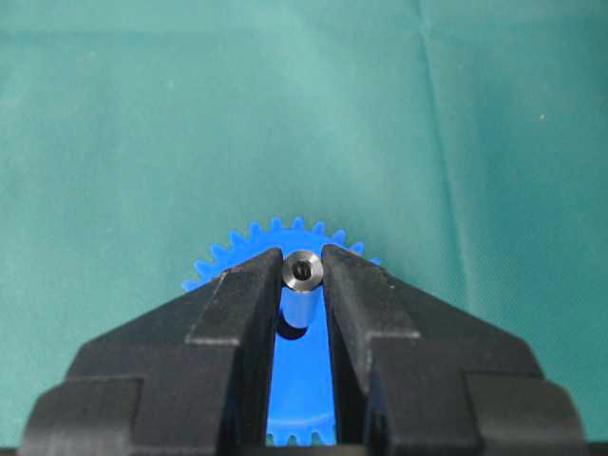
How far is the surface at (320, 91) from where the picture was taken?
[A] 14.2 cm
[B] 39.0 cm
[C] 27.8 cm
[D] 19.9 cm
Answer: C
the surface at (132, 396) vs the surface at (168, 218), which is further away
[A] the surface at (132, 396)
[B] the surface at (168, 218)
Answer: B
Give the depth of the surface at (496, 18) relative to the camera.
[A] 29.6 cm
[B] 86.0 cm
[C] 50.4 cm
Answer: A
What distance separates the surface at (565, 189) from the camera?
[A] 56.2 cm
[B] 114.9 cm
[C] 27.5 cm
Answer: C
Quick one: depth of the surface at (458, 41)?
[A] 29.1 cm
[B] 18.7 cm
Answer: A
